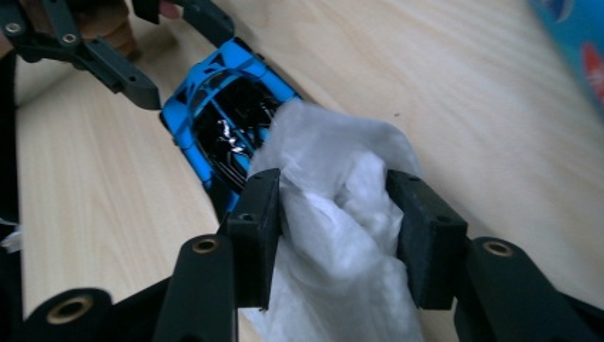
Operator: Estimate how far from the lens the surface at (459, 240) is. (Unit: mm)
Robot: 68
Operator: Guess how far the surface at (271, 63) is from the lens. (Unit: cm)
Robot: 19.3
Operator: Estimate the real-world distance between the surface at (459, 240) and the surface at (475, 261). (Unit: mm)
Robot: 7
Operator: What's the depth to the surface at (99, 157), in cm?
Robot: 22.9
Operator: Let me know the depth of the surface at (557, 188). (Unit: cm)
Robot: 10.8
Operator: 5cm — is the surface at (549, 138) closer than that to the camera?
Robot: No.
